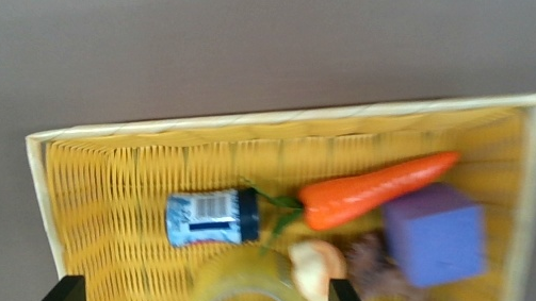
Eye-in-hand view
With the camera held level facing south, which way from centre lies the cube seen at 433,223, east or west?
West.
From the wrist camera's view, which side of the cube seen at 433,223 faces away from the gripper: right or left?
Right.
